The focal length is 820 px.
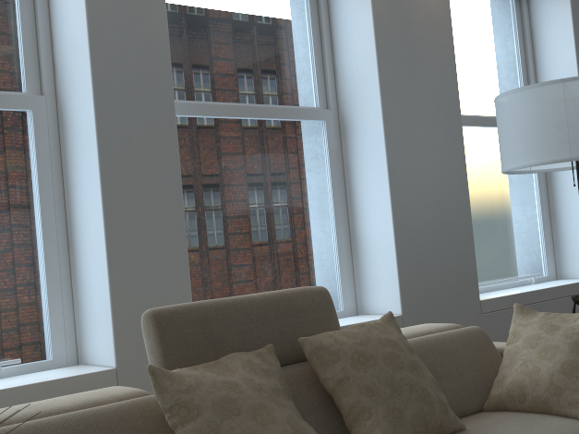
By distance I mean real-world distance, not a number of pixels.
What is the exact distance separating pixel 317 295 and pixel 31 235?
1.27m

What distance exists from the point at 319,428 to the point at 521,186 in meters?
3.64

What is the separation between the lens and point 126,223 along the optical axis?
3345 mm

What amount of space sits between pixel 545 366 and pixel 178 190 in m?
1.64

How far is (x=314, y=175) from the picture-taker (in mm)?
4543

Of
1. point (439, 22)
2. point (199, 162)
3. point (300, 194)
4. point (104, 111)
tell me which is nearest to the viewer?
point (104, 111)

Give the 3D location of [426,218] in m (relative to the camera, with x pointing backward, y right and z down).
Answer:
(-4.62, 0.76, 0.01)

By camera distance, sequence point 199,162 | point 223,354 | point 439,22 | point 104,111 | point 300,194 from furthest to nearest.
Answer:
point 439,22
point 300,194
point 199,162
point 104,111
point 223,354

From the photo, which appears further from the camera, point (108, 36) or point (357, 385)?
point (108, 36)

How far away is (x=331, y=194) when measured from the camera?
4.62m

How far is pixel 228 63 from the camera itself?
425cm

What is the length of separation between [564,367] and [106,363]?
5.82 feet

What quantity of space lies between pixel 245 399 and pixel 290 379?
0.38 metres

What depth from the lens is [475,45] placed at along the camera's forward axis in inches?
225

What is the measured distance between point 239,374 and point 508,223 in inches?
144

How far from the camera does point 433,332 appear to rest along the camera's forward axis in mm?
3466

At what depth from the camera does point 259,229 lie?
4.25 m

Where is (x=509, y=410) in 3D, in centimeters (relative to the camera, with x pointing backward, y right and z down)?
(-319, 84, 74)

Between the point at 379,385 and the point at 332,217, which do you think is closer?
the point at 379,385

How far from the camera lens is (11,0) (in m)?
3.48

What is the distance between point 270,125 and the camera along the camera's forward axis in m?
4.36

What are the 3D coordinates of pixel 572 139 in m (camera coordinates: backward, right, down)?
(-3.68, 1.24, -0.34)
